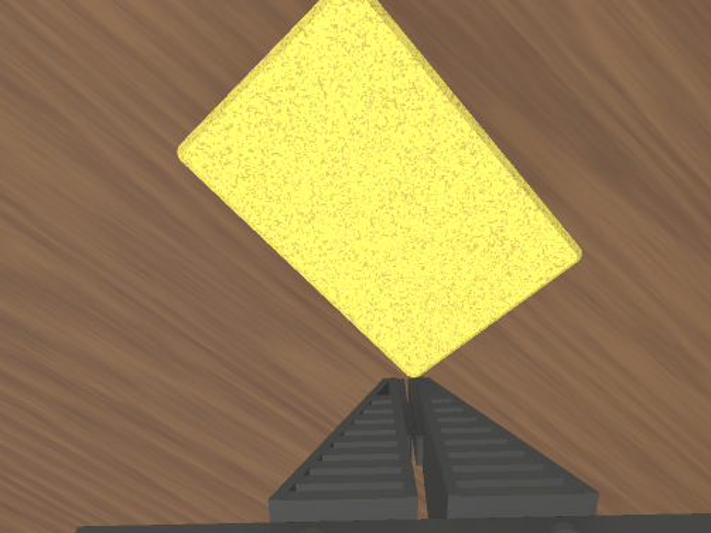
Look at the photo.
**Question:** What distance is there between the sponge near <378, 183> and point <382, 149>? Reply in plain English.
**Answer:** 0.009 m

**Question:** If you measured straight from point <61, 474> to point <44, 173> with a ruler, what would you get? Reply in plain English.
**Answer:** Straight line: 0.134 m.

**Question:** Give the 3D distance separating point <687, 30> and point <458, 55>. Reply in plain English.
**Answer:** approx 0.068 m

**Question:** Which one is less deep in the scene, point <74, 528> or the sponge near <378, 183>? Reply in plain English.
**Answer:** The sponge near <378, 183>.

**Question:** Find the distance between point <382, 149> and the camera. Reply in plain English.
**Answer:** Somewhere near 0.167 m.

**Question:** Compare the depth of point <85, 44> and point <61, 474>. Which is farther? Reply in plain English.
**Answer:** That would be point <61, 474>.

